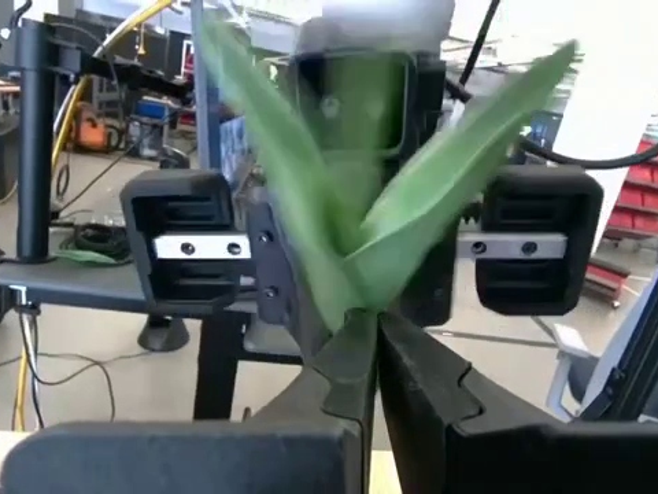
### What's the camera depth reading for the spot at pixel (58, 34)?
About 69.3cm

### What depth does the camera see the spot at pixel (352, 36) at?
About 16.4cm

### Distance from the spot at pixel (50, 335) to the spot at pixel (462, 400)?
About 253.4cm

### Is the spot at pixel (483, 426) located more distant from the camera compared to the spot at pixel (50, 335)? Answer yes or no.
No

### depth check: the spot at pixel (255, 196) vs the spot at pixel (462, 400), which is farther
The spot at pixel (255, 196)

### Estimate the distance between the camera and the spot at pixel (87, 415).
About 174.4cm

